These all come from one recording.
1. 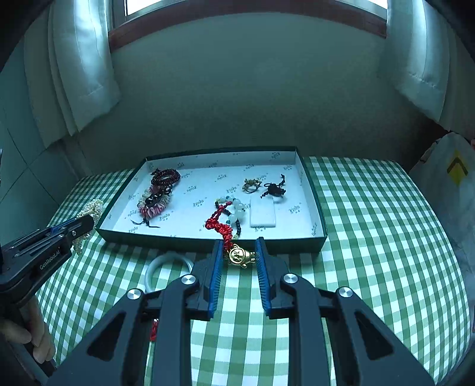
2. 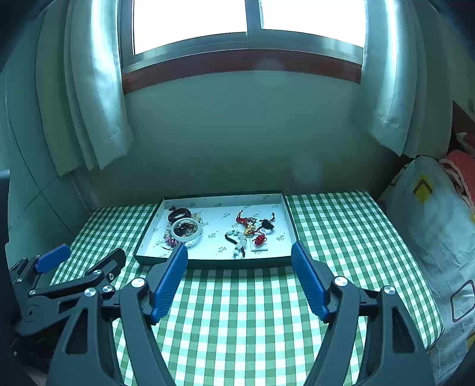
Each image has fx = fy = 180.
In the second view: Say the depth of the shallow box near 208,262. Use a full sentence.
Seen from the camera, the shallow box near 208,262 lies at a depth of 12.2 in.
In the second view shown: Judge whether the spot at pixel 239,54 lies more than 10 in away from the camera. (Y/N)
Y
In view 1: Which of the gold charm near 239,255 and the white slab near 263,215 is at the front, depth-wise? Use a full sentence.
For the gold charm near 239,255 versus the white slab near 263,215, closer to the camera is the gold charm.
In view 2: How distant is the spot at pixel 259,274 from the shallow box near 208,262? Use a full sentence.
In the real scene, the shallow box near 208,262 and the spot at pixel 259,274 are separated by 3.7 in, point to point.
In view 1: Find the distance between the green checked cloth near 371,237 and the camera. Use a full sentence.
Along the camera's viewing axis, the green checked cloth near 371,237 is 8.2 in out.
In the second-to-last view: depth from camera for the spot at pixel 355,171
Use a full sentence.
The scene depth at the spot at pixel 355,171 is 12.7 in.
